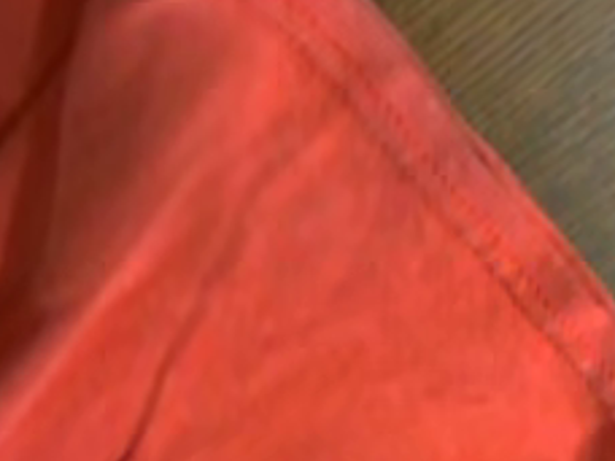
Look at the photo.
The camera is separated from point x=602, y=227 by 18 cm.
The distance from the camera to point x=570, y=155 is 18 cm.
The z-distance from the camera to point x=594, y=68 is 17 cm.
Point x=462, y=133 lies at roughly 18 cm from the camera.
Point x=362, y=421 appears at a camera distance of 21 cm.
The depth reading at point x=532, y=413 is 20 cm.
